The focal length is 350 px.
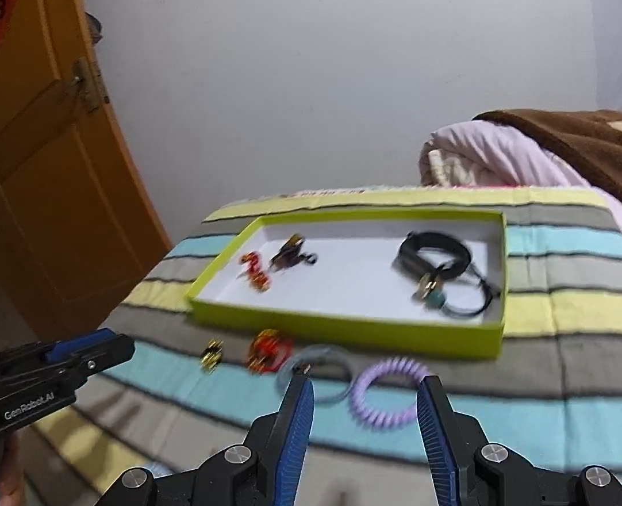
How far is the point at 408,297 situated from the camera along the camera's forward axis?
276 millimetres

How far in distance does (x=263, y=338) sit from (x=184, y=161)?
4.083ft

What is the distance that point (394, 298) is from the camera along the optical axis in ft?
0.917

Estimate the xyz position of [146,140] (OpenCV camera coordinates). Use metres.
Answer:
(-0.670, -0.467, 1.272)

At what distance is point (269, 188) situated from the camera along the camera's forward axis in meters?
1.408

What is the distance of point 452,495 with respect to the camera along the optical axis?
0.194 feet

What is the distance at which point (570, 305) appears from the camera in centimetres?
21.0

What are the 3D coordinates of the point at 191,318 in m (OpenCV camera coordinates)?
(-0.124, 0.064, 0.343)

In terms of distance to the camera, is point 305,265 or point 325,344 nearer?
point 325,344

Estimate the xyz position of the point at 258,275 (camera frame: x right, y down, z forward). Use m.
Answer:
(-0.053, 0.021, 0.351)

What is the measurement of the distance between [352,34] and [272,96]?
370 millimetres

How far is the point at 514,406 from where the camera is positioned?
0.551 feet

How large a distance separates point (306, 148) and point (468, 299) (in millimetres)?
1175

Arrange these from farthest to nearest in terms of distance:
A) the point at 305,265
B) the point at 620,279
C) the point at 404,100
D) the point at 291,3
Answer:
the point at 404,100 > the point at 291,3 > the point at 305,265 > the point at 620,279

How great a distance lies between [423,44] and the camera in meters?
1.128

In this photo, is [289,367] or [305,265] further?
[305,265]

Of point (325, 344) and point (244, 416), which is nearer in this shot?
point (244, 416)

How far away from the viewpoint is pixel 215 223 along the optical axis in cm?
54.2

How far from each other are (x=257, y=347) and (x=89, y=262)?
3.927 ft

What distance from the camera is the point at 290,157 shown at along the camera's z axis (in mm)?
1347

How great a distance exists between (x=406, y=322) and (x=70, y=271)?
4.609 ft

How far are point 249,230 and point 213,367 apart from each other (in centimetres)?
18.0

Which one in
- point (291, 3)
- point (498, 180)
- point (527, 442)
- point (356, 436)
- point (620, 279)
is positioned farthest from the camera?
point (291, 3)
